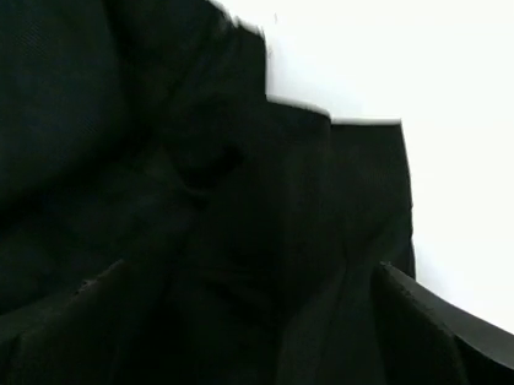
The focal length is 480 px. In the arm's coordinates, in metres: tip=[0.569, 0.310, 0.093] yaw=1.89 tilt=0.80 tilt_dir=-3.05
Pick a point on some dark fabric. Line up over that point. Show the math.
Dark fabric: at (79, 125)
Spot straight below the gripper: (227, 244)
Gap right in the image: about -0.053 m
Gap up in the image: about 0.046 m
Image right, in the arm's axes = (cos(yaw), sin(yaw)) = (cos(1.89), sin(1.89)) = (-0.314, 0.949)
Image up, in the arm's axes = (-sin(yaw), cos(yaw)) = (-0.949, -0.314)
Move = gap right * image right + gap up * image up = -0.053 * (-0.314, 0.949) + 0.046 * (-0.949, -0.314) = (-0.027, -0.065) m
Goal = tip + move = (0.569, 0.310) + (-0.027, -0.065) = (0.542, 0.245) m
Length of the move = sqrt((-0.027)^2 + (-0.065)^2) = 0.070 m
Lined up to begin with (within 0.02 m)? 0.070 >= 0.02, so no
